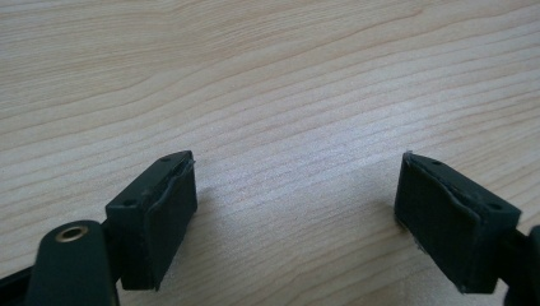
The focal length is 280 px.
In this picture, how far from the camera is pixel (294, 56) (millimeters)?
146 millimeters
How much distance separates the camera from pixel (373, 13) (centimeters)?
16.3 centimeters
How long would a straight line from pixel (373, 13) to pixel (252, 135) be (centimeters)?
11.0 centimeters
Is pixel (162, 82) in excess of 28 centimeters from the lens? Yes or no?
no
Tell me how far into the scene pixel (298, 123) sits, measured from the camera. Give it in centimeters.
12.8 centimeters
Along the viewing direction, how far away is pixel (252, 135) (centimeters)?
12.4 centimeters
